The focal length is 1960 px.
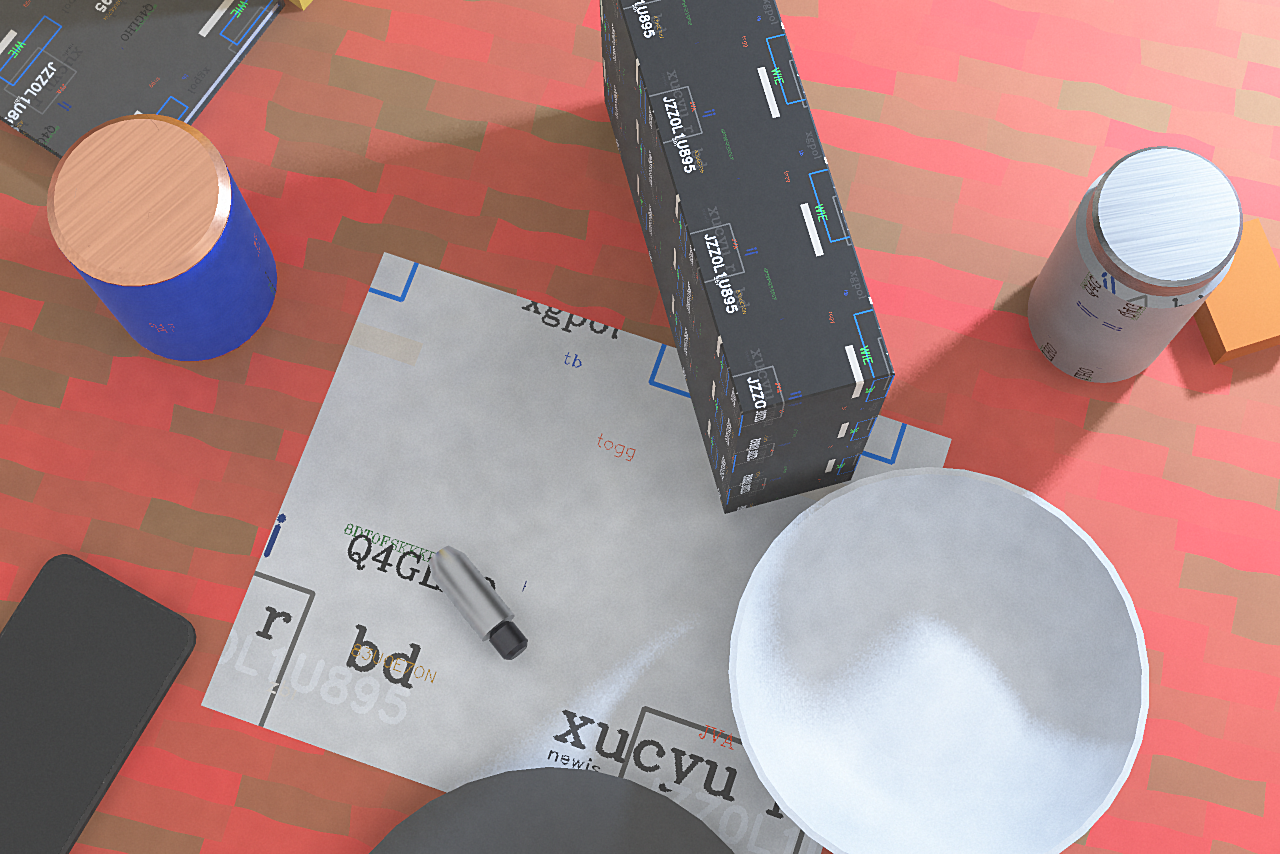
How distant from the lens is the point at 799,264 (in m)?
0.719

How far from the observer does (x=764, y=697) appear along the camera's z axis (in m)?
0.817

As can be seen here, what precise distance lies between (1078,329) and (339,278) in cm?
32.8

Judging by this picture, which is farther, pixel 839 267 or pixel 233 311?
pixel 233 311

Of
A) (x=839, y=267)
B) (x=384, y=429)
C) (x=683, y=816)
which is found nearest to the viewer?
(x=839, y=267)

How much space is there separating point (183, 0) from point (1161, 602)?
52.3 centimetres

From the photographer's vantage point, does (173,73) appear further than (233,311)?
Yes

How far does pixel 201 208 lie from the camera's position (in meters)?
0.783

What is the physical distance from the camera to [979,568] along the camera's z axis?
0.845m

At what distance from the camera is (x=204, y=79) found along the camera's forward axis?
2.975 feet

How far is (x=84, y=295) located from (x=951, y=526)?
401mm

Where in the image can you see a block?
[1244,301]

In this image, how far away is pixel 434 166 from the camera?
90.5 cm

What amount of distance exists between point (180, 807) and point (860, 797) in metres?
0.286

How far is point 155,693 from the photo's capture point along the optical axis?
834 millimetres

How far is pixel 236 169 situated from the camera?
0.905 m

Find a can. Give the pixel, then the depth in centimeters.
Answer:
(163,236), 78.0 centimeters

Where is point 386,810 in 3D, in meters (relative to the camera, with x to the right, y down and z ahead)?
(-0.107, 0.162, 0.829)

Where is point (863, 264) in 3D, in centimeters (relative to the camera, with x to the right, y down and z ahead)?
(10.2, -7.4, 89.2)
